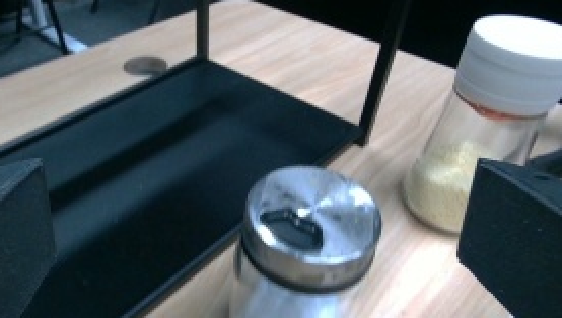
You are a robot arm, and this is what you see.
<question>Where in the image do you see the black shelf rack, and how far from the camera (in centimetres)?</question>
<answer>(179, 146), 31 cm</answer>
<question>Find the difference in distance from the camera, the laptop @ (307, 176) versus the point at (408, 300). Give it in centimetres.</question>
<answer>I can't answer that: there isn't a laptop in the photo.</answer>
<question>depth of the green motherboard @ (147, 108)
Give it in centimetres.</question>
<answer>I can't see the green motherboard here.</answer>
